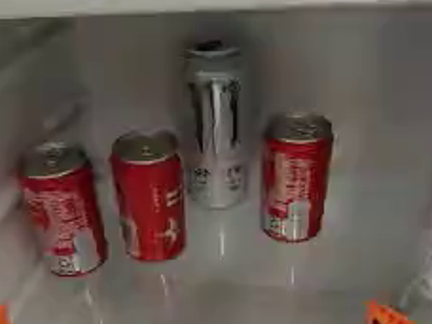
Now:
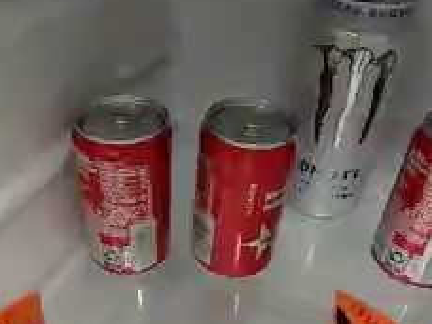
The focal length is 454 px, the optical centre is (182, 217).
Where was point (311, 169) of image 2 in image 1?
[205, 172]
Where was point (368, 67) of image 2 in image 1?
[222, 93]
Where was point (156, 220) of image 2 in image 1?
[92, 229]
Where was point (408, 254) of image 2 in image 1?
[280, 220]
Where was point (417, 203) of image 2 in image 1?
[275, 182]
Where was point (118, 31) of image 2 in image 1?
[38, 96]
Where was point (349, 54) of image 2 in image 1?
[207, 86]
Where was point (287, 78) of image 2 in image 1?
[176, 108]
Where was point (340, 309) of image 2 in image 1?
moved
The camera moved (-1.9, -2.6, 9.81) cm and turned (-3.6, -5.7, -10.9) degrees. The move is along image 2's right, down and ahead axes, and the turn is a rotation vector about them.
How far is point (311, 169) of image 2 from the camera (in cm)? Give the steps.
Match in image 1: (205, 172)
Lens distortion: small
Corrected for the turn = (205, 172) rotated by (3.6, 5.7, 10.9) degrees = (262, 152)
Parallax in x = 262 - 311 = -49 px
Pixels from centre = 262 - 182 = 80 px
Depth = (focal length * move right - pixels from centre * move ahead) / parallax = (454 * (-1.9) - 80 * 9.81) / (-49) = (-862.6 - 784.8) / (-49) = -1647.4 / (-49) = 33.6 cm
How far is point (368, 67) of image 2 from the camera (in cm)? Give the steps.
Match in image 1: (222, 93)
Lens distortion: small
Corrected for the turn = (222, 93) rotated by (3.6, 5.7, 10.9) degrees = (296, 74)
Parallax in x = 296 - 368 = -72 px
Pixels from centre = 296 - 182 = 114 px
Depth = (focal length * move right - pixels from centre * move ahead) / parallax = (454 * (-1.9) - 114 * 9.81) / (-72) = (-862.6 - 1118.34) / (-72) = -1980.94 / (-72) = 27.5 cm
